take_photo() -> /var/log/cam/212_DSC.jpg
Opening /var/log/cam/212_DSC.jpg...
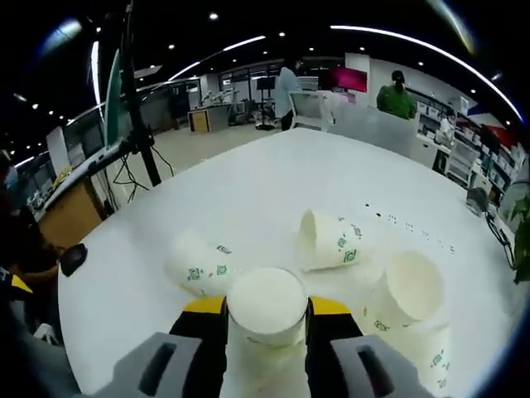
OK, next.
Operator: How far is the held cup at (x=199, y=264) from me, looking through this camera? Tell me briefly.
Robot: About 15.7 centimeters from the camera.
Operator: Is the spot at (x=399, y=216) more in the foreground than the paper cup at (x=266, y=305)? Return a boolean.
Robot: false
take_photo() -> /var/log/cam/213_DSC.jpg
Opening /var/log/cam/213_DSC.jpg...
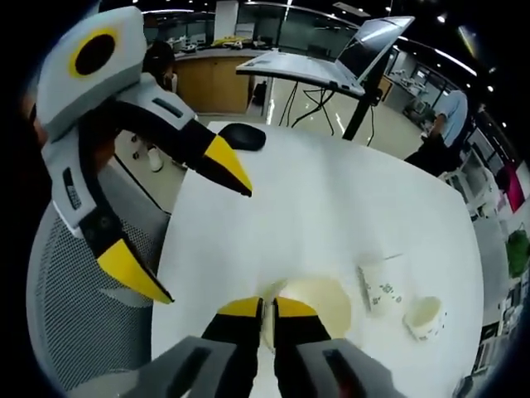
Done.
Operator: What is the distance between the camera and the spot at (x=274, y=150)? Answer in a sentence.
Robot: It's about 33.9 centimeters away.
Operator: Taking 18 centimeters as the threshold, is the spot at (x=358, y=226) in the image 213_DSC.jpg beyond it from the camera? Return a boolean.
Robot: true
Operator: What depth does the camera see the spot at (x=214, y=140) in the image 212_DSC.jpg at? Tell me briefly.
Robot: Looks like 338.0 centimeters.
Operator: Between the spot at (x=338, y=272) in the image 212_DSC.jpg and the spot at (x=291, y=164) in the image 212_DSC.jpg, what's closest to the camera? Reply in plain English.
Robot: The spot at (x=338, y=272) in the image 212_DSC.jpg, by the look of it.
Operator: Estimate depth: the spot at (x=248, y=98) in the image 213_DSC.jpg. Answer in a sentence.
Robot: It's about 149.5 centimeters away.
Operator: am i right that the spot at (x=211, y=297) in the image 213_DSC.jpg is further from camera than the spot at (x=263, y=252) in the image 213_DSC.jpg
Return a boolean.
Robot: false
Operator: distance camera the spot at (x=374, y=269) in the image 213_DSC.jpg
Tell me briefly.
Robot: Roughly 20.1 centimeters from the viewpoint.
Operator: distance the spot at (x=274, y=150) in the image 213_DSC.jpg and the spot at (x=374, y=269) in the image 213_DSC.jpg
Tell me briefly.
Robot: Close to 28.1 centimeters.
